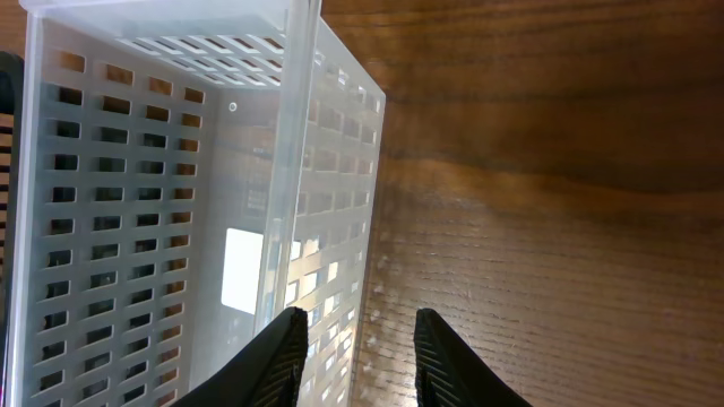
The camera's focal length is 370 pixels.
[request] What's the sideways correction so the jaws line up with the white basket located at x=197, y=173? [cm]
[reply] 9.6 cm to the left.
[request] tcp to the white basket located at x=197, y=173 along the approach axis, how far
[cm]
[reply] 13.1 cm.
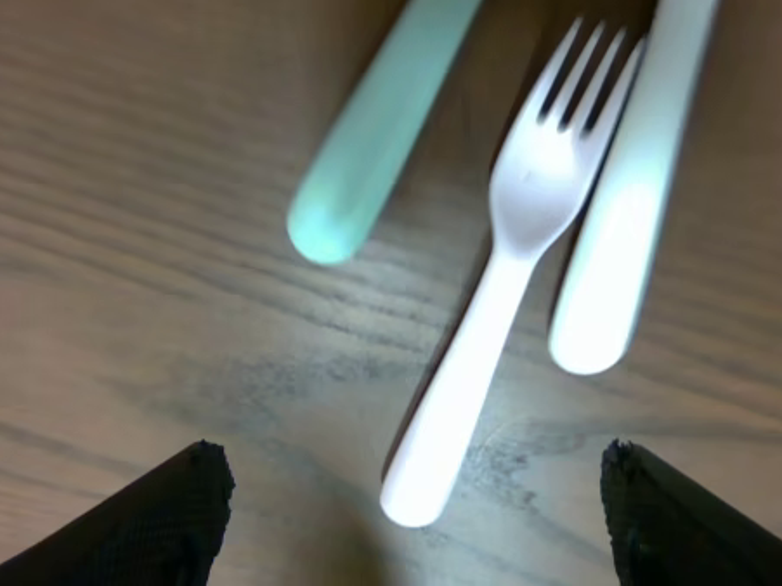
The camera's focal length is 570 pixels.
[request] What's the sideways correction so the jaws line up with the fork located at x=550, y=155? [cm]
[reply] 3.7 cm to the right.
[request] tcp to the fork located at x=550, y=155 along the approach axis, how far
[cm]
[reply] 7.5 cm.
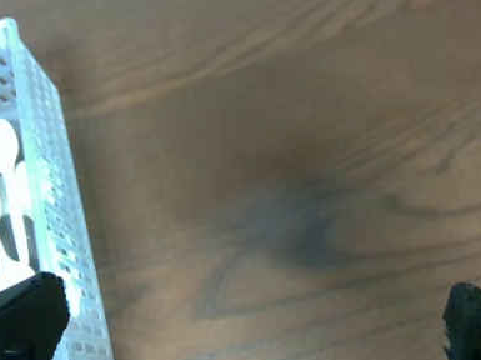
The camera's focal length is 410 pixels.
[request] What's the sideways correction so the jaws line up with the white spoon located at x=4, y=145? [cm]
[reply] 24.8 cm to the left.
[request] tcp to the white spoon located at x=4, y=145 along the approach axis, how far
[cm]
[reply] 29.7 cm.
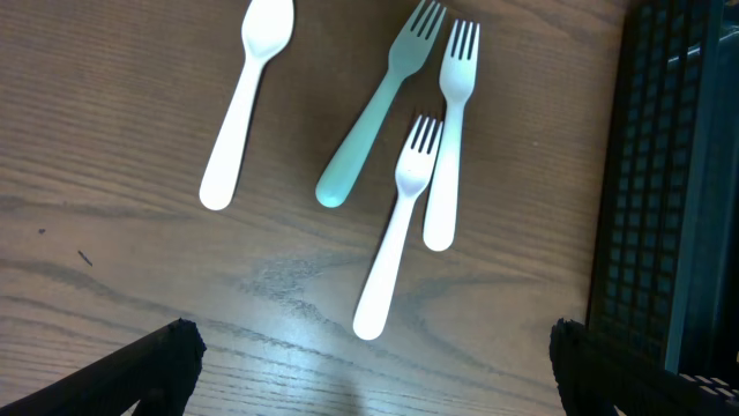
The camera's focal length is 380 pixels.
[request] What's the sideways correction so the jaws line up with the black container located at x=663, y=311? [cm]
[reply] 16.3 cm to the right.
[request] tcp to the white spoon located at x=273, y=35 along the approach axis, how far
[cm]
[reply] 21.3 cm.
